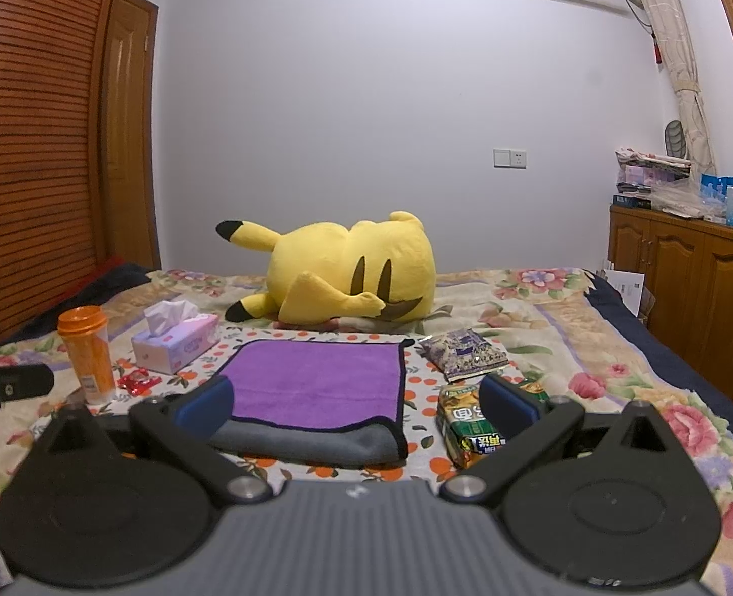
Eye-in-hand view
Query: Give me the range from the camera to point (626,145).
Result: approx. 1.55 meters
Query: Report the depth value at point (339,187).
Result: approx. 1.83 meters
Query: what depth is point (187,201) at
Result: approx. 1.94 meters
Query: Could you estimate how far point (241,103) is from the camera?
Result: approx. 1.75 meters
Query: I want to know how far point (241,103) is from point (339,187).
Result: approx. 0.74 meters
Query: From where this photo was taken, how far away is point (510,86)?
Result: approx. 1.57 meters
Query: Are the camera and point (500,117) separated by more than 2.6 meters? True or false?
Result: false
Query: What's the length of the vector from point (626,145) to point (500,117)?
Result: approx. 0.76 meters
